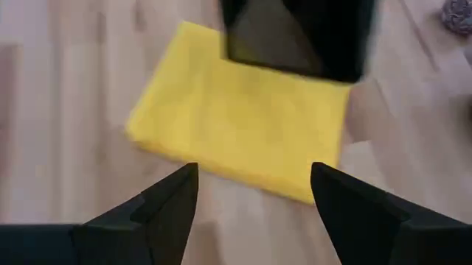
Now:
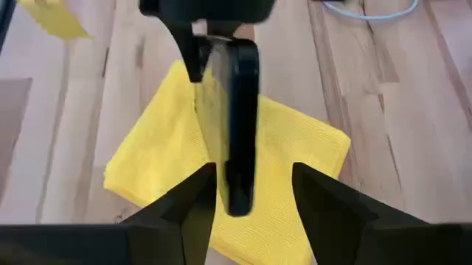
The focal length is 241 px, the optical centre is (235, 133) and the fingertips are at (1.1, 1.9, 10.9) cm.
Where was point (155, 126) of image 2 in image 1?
[174, 79]
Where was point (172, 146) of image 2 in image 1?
[194, 99]
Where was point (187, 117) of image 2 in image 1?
[205, 71]
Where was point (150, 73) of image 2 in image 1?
[154, 36]
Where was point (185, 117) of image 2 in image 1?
[203, 72]
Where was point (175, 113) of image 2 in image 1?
[192, 68]
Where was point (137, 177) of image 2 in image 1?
[165, 128]
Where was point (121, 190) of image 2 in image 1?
[150, 142]
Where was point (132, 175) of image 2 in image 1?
[159, 126]
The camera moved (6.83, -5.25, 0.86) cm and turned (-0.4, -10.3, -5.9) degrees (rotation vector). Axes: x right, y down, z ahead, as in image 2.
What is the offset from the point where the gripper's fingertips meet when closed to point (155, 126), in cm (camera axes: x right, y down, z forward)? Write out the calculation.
In image 1: (174, 79)
Lens distortion: small
Without the rotation = (174, 79) rotated by (0.4, 10.3, 5.9) degrees = (224, 75)
Parallax in x = 224 - 155 = 69 px
Pixels from centre = 224 - 235 = -11 px
Depth = (focal length · move right - pixels from centre · move ahead) / parallax = (241 · 6.83 - (-11) · 0.86) / 69 = (1646.03 - (-9.46)) / 69 = 1655.49 / 69 = 24.0 cm
Right of the camera = (x - centre x) · depth / focal length = (155 - 235) · 24.0 / 241 = -8.0 cm
Down from the camera = (y - centre y) · depth / focal length = (126 - 133) · 24.0 / 241 = -0.7 cm
Offset = (right, down, depth) - fingertips = (-8.0, -0.7, 24.0) - (1.1, 1.9, 10.9) = (-9.1, -2.6, 13.1) cm
If I closed now, would that point be between the fingertips? no
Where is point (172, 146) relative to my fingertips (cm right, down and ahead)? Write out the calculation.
In image 1: (194, 99)
Lens distortion: small
Without the rotation = (194, 99) rotated by (0.4, 10.3, 5.9) degrees = (241, 96)
Parallax in x = 241 - 172 = 69 px
Pixels from centre = 241 - 235 = 6 px
Depth = (focal length · move right - pixels from centre · move ahead) / parallax = (241 · 6.83 - 6 · 0.86) / 69 = (1646.03 - 5.16) / 69 = 1640.87 / 69 = 23.8 cm
Right of the camera = (x - centre x) · depth / focal length = (172 - 235) · 23.8 / 241 = -6.2 cm
Down from the camera = (y - centre y) · depth / focal length = (146 - 133) · 23.8 / 241 = 1.3 cm
Offset = (right, down, depth) - fingertips = (-6.2, 1.3, 23.8) - (1.1, 1.9, 10.9) = (-7.3, -0.6, 12.9) cm
If I closed now, would that point be between the fingertips? no
